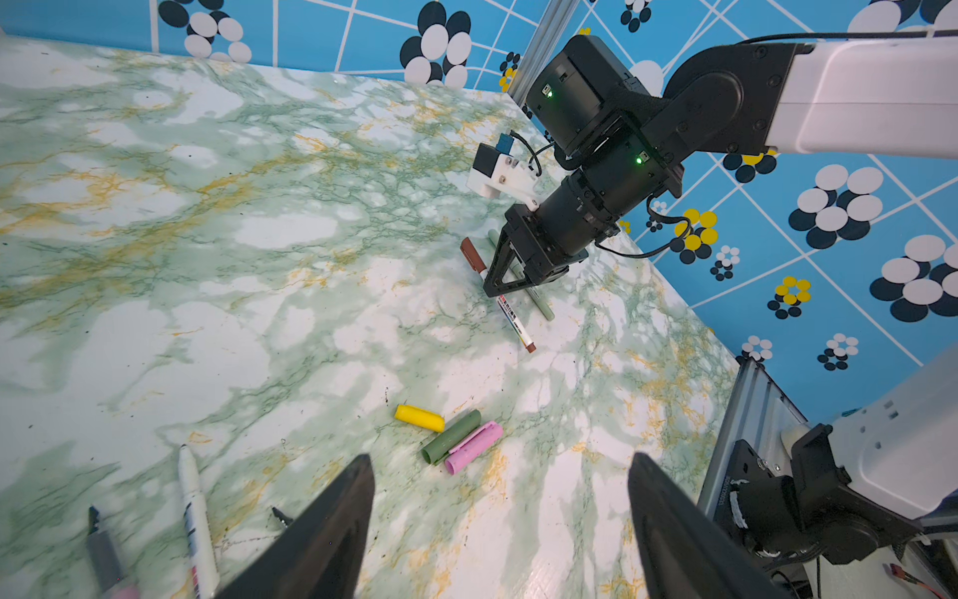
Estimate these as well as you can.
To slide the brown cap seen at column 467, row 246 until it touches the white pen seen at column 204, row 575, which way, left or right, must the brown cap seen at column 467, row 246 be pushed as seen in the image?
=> left
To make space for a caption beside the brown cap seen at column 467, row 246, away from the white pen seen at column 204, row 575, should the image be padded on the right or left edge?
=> right
